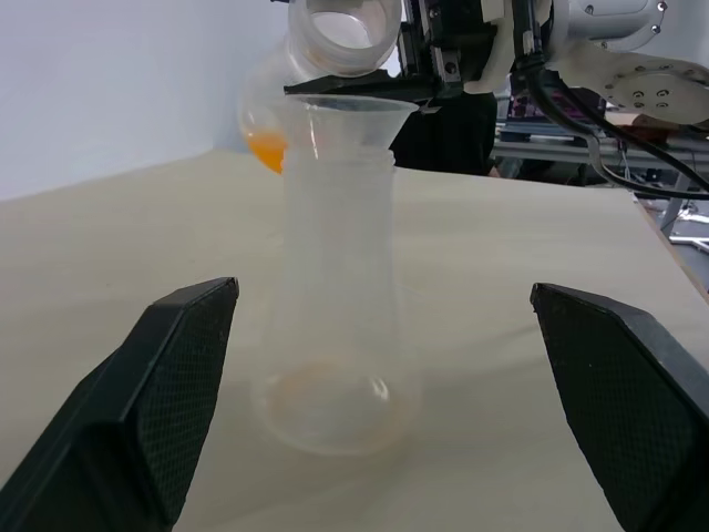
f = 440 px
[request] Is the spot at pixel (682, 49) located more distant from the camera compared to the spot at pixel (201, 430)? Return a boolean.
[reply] true
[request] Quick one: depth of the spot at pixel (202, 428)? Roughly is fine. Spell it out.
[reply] eight centimetres
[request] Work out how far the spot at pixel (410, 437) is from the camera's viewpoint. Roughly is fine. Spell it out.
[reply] twenty-one centimetres
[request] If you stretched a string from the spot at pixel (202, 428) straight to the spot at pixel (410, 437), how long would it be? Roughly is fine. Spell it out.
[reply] sixteen centimetres
